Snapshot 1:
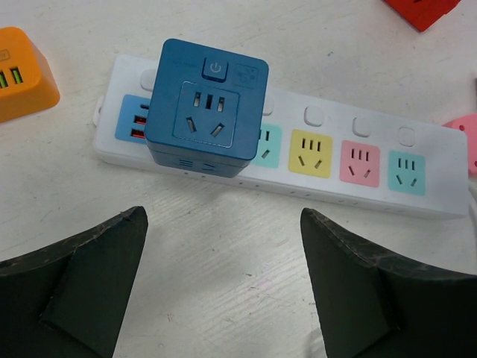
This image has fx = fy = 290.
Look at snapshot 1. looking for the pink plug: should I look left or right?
Right
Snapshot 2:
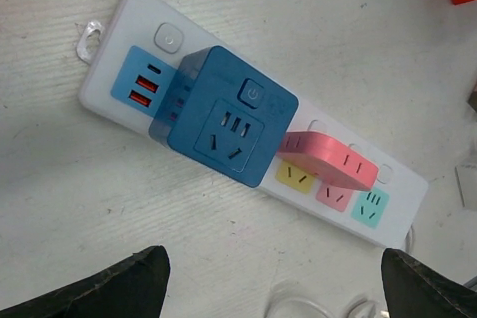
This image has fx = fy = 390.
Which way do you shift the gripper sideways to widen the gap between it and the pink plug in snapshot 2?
Left
